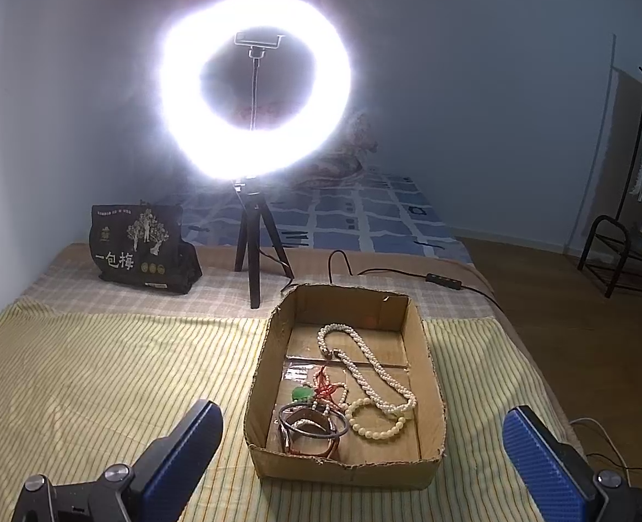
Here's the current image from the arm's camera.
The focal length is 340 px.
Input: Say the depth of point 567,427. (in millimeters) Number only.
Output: 317
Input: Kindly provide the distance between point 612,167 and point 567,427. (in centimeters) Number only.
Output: 212.5
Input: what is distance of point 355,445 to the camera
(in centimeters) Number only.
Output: 29.8
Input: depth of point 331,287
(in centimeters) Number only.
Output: 46.3
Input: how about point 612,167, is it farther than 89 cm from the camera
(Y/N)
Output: Y
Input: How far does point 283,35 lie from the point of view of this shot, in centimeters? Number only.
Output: 39.2
